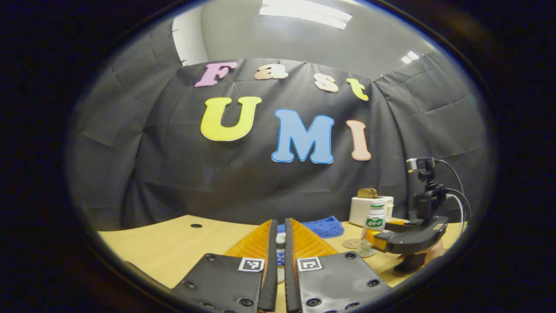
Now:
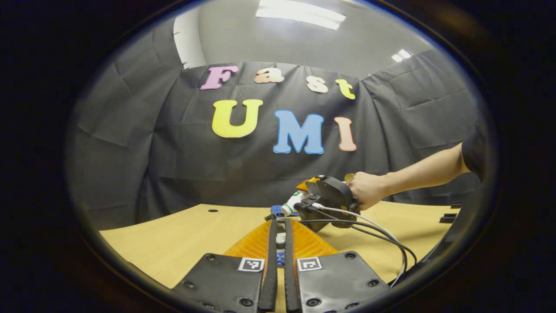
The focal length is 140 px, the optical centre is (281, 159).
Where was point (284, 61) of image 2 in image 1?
[289, 58]
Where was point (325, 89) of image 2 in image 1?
[336, 88]
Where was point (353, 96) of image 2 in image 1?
[366, 97]
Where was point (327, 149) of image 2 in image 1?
[337, 158]
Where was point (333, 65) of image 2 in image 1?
[343, 65]
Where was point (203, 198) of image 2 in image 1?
[189, 209]
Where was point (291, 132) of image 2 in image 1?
[294, 136]
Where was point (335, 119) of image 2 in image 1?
[347, 122]
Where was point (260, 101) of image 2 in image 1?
[259, 99]
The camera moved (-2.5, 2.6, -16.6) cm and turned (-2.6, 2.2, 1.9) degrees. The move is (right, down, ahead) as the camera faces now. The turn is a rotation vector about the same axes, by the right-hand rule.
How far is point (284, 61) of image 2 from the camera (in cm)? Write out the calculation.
In image 1: (289, 58)
Lens distortion: too large to triangulate
Depth by eye ≈ 110.1 cm
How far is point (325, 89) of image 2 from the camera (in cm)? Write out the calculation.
In image 1: (336, 88)
Lens distortion: too large to triangulate
Depth by eye ≈ 101.3 cm
